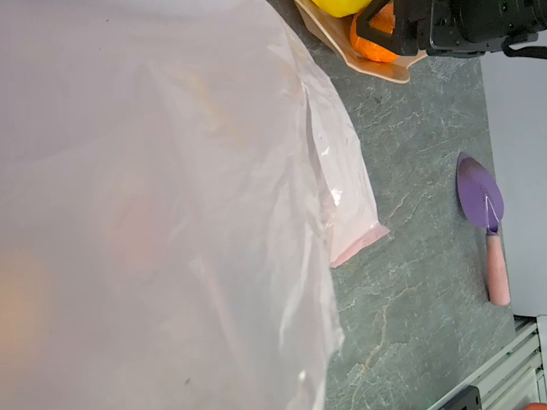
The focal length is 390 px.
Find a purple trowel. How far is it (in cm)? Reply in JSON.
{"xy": [480, 194], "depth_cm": 55.6}
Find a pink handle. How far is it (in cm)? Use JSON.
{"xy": [495, 256], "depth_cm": 57.3}
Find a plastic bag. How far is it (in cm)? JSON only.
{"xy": [18, 304], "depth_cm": 24.4}
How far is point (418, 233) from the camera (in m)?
0.494
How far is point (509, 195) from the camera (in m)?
0.633
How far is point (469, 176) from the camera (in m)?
0.555
